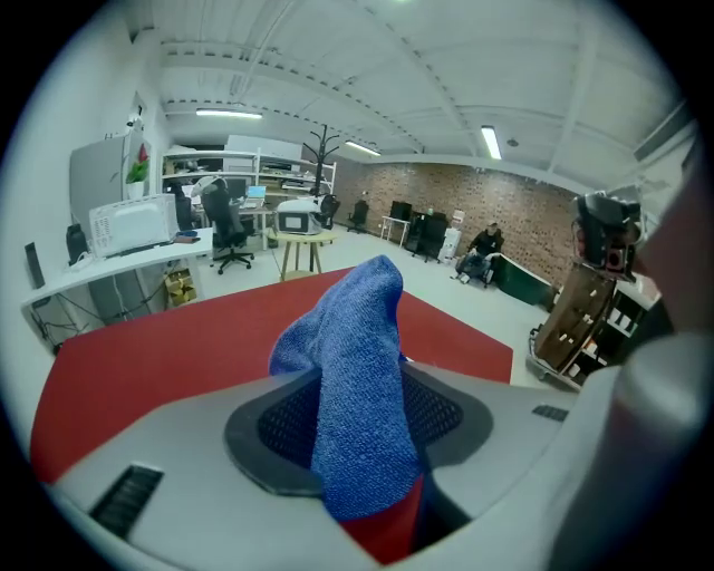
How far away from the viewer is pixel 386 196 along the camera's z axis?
5065mm

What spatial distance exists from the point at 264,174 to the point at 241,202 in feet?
3.013

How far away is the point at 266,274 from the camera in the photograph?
2.058m

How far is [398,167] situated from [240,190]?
439.7 cm

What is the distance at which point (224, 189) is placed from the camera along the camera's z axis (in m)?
1.537

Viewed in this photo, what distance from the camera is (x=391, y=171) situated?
477.1 centimetres

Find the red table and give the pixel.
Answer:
[146,347]

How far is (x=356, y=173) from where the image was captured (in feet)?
18.583

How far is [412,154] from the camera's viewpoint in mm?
4084

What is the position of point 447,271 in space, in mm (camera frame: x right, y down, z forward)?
(1974, -250, 3475)

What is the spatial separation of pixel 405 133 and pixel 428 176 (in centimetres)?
136.4

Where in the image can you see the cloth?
(359, 369)

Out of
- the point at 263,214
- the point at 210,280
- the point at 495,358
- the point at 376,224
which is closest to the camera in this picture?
the point at 495,358

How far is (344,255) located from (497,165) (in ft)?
13.445

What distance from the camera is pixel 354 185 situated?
581.5 cm

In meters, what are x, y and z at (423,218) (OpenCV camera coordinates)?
(1.673, -1.675, 4.047)

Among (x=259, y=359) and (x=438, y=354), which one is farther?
(x=438, y=354)

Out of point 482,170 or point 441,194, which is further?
point 441,194

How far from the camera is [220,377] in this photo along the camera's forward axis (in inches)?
8.62
